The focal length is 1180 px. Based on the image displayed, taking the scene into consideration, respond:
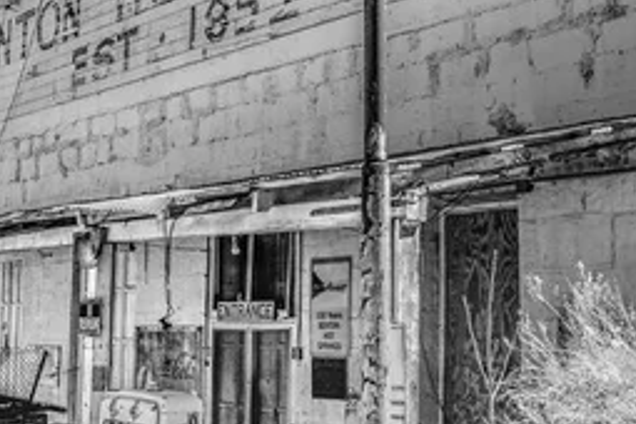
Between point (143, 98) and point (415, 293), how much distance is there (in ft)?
22.4

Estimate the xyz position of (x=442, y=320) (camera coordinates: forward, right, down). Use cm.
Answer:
(1043, 107, 93)

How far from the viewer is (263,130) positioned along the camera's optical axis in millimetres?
12888

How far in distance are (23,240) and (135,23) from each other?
4419mm

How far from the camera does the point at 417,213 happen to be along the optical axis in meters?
8.21

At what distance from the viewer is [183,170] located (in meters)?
14.0

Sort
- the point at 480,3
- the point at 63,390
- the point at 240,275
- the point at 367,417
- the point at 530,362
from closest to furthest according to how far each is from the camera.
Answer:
1. the point at 367,417
2. the point at 530,362
3. the point at 480,3
4. the point at 240,275
5. the point at 63,390

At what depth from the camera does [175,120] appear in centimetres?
1427

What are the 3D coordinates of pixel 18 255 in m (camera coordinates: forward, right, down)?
(17.22, -4.41, 0.64)

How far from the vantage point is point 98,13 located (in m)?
16.1

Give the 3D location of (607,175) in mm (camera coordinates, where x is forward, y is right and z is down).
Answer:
(9015, 2159, -278)

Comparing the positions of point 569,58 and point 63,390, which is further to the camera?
point 63,390

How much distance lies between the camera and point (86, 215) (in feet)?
35.5

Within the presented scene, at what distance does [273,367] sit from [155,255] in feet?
8.50

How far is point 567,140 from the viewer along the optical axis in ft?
27.0

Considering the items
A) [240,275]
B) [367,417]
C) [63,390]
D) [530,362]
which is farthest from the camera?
[63,390]

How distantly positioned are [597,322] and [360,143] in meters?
3.56

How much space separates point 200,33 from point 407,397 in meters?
7.39

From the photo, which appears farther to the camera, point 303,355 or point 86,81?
point 86,81

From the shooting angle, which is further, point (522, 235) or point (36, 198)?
point (36, 198)

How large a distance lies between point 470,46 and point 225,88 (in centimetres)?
387

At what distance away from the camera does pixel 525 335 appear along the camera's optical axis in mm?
8478

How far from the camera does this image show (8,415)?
13.1 meters
